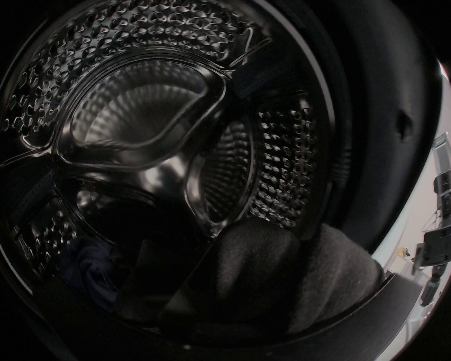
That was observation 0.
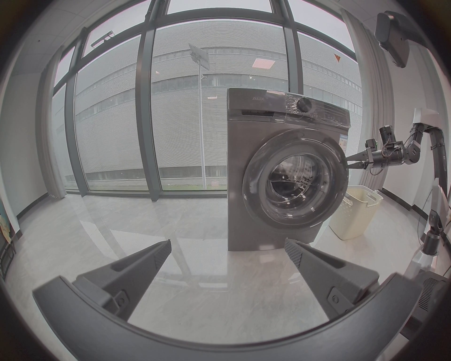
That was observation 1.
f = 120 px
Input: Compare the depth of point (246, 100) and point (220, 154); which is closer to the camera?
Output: Point (246, 100).
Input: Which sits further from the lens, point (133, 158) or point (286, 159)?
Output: Point (133, 158).
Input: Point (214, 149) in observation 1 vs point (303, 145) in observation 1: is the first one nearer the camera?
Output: No.
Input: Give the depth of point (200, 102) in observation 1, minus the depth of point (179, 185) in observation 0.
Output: 79.1 cm.
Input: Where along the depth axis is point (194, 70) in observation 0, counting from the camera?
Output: Approximately 20.0 cm.
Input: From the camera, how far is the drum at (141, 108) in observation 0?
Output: Approximately 17.6 cm.
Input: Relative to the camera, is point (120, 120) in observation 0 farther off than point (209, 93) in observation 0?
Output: No.
